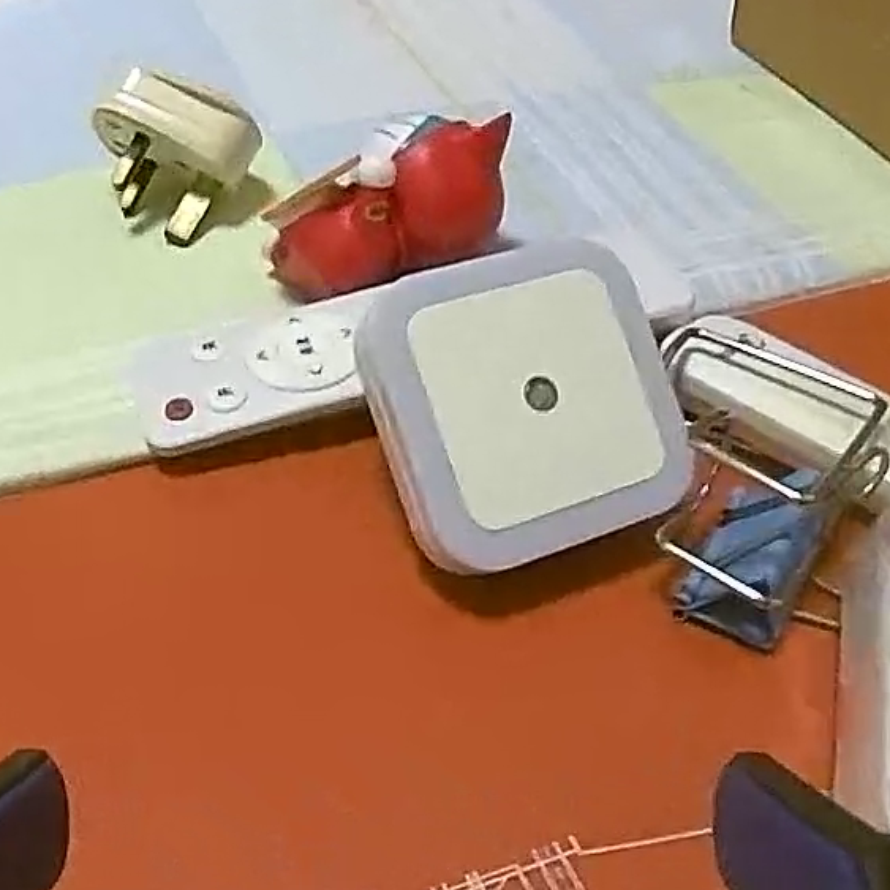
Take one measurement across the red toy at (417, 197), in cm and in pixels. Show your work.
Real span ≈ 6.4 cm
Edge pixels: (275, 239), (500, 173)
Span in pixels = sqrt((500 - 275)^2 + (239 - 173)^2) = 234 px
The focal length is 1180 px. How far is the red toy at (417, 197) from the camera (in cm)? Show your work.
Distance = focal length * real span / span in pixels = 1180 * 6.4 / 234 = 32.3 cm
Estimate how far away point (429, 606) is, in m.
0.254
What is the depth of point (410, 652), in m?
0.245
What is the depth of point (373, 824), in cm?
21.5
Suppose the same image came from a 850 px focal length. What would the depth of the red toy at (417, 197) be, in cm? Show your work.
Distance = focal length * real span / span in pixels = 850 * 6.4 / 234 = 23.2 cm
